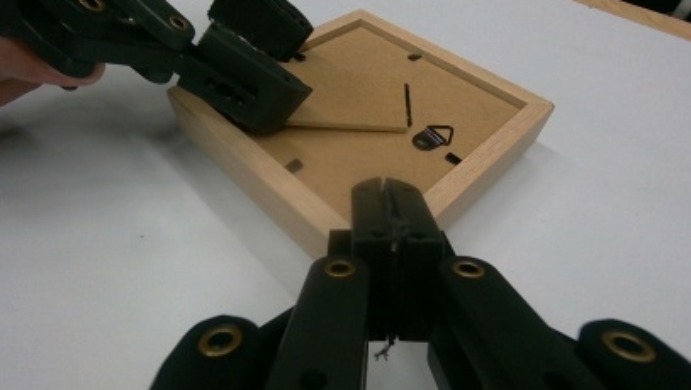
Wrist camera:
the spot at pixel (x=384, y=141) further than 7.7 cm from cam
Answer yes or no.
yes

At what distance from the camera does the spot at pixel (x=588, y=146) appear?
18.9 cm

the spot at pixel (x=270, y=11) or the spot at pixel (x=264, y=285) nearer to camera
the spot at pixel (x=264, y=285)

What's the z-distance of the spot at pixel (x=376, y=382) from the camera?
11.5 cm

